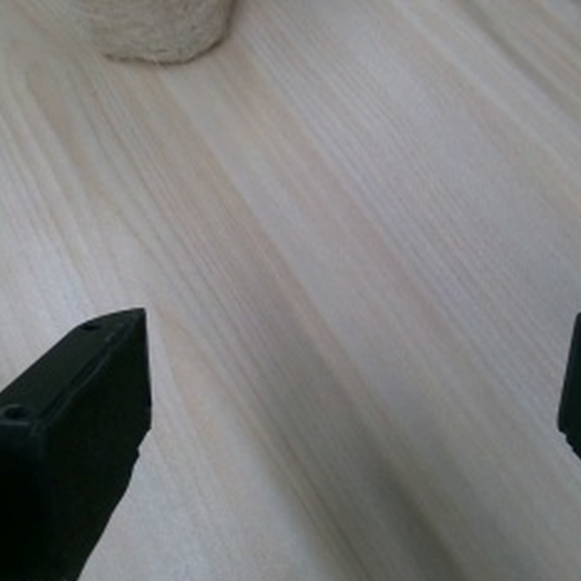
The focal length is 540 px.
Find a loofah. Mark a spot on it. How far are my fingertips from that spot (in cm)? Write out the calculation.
Where the fingertips would meet: at (344, 329), depth ≈ 11.2 cm
Loofah: at (142, 31), depth ≈ 18.1 cm
Forward = object depth − fingertip depth = 18.1 − 11.2 = 6.9 cm
Right of the fingertips ≈ -6.3 cm
Down from the fingertips ≈ -9.7 cm
Distance = √(forward² + right² + down²) = √(6.9² + (-6.3)² + (-9.7)²) = 13.5 cm
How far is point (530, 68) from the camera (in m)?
0.173
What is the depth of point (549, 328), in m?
0.152
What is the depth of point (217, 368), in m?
0.157
